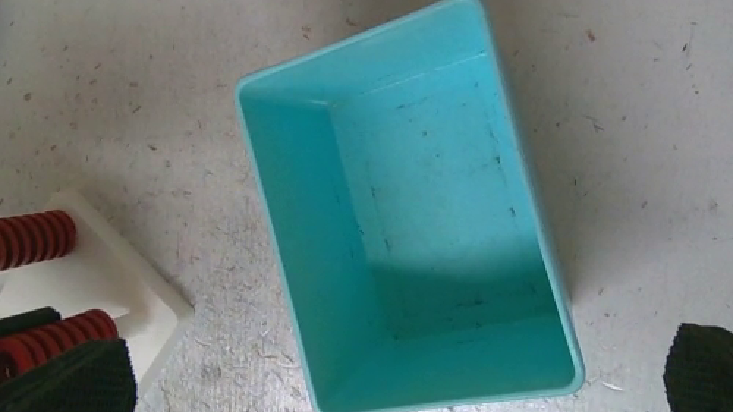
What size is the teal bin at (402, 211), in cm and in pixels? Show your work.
Physical size: about 13.9 cm
Edges: (355, 37), (453, 404)
Size in the image = sqrt((453 - 355)^2 + (404 - 37)^2) = 380 px
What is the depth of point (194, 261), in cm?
33.1
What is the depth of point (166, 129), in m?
0.33
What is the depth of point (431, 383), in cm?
22.4
